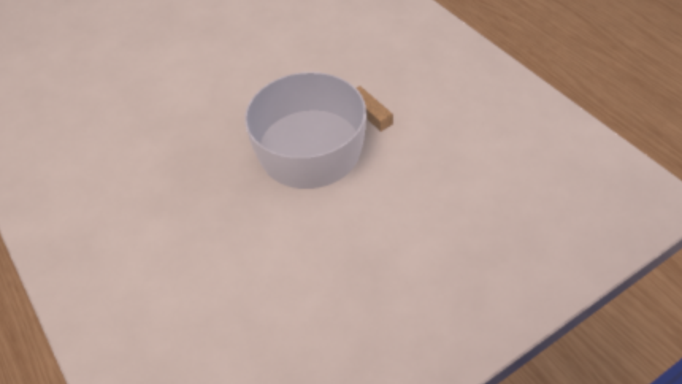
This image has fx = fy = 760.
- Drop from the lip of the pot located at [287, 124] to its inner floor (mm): 58 mm
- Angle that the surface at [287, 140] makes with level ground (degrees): 0 degrees
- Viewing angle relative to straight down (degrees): 39 degrees
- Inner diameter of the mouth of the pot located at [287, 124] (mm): 137 mm
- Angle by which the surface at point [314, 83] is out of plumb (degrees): 4 degrees
